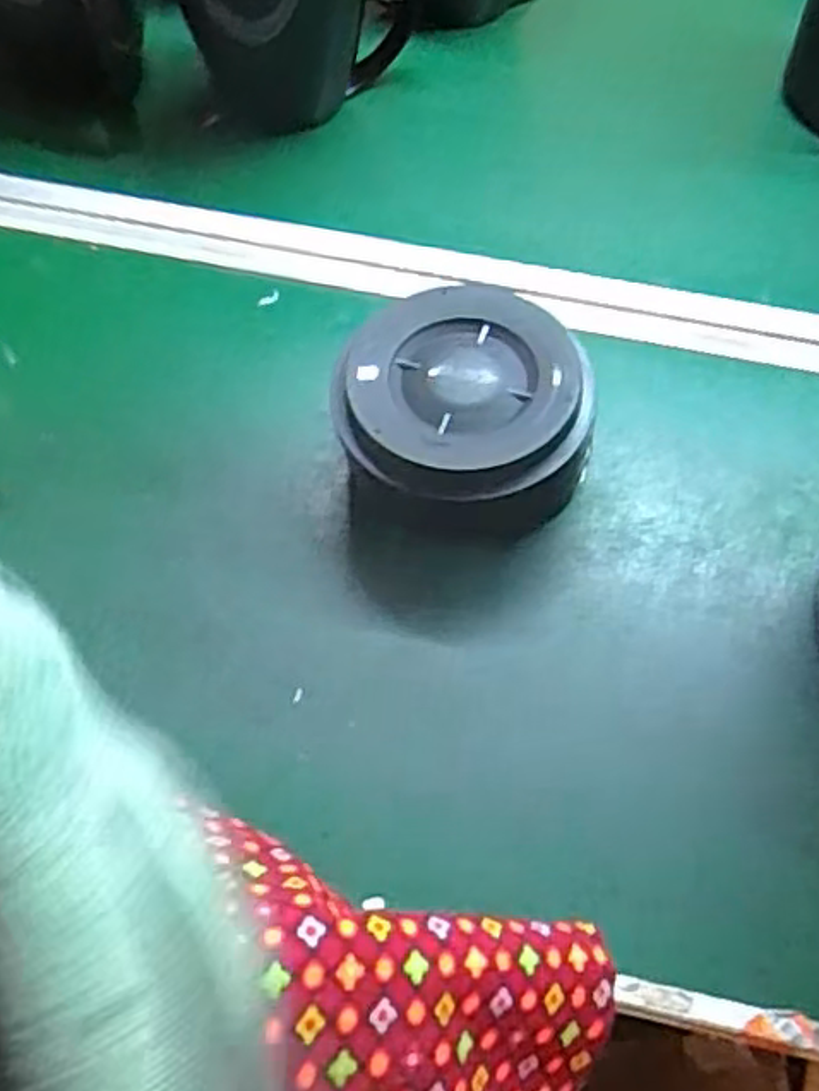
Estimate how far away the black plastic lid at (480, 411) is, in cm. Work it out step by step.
Edge pixels: (330, 413), (596, 414)
True size ~ 13.0 cm
Apparent size = sqrt((596 - 330)**2 + (414 - 413)**2) = 266 px
Focal length ~ 980 px
Depth = focal length * true size / apparent size = 980 * 13.0 / 266 = 47.9 cm
